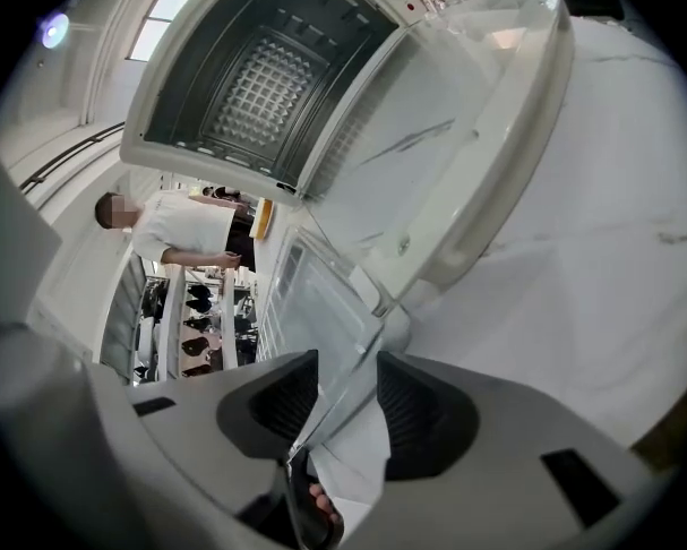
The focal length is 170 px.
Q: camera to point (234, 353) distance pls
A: 96 centimetres
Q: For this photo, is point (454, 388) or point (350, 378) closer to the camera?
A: Point (454, 388)
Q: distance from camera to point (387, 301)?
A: 7 centimetres
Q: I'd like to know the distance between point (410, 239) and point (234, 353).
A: 127 centimetres
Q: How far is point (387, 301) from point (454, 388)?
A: 4 centimetres
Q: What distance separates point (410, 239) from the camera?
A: 6 centimetres
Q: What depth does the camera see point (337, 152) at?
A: 20 centimetres
